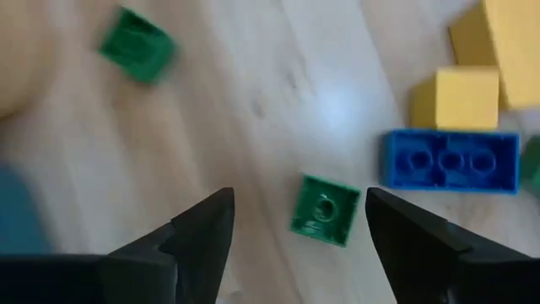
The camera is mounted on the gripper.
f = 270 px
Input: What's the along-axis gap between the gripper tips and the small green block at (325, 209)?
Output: 0.028 m.
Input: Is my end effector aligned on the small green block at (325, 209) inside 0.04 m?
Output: Yep.
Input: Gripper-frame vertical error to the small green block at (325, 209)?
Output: 0.023 m down.
